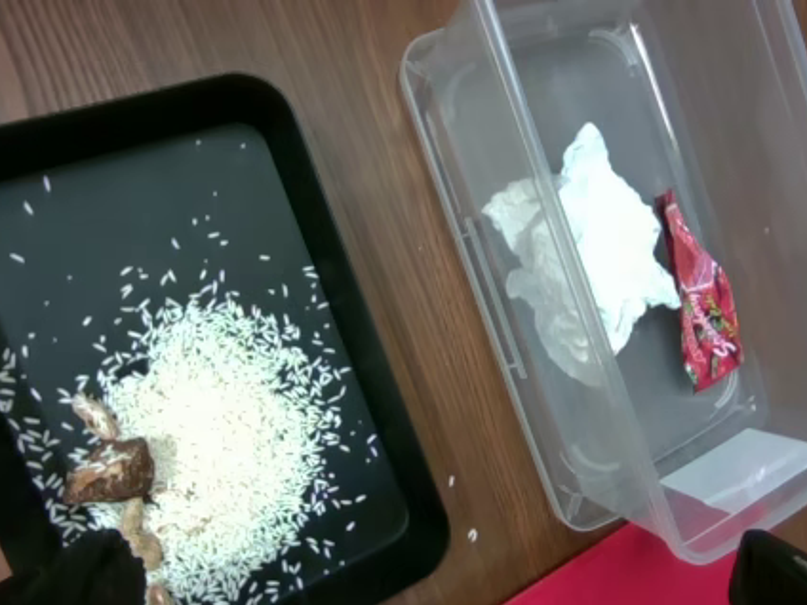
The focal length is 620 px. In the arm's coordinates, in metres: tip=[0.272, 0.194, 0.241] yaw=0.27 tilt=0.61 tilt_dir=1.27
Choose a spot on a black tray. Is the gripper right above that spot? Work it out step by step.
Black tray: at (176, 162)
Going straight down, the gripper lands at: (269, 424)
Gap right in the image ~ -0.050 m
Gap up in the image ~ 0.136 m
Image right, in the arm's axes = (cos(yaw), sin(yaw)) = (cos(0.27), sin(0.27)) = (0.964, 0.267)
Image up, in the arm's axes = (-sin(yaw), cos(yaw)) = (-0.267, 0.964)
Move = gap right * image right + gap up * image up = -0.050 * (0.964, 0.267) + 0.136 * (-0.267, 0.964) = (-0.085, 0.118) m
Target = tip + move = (0.272, 0.194) + (-0.085, 0.118) = (0.187, 0.312) m
Distance to move = sqrt((-0.085)**2 + 0.118**2) = 0.145 m
Lined up (within 0.02 m)? 0.145 >= 0.02, so no
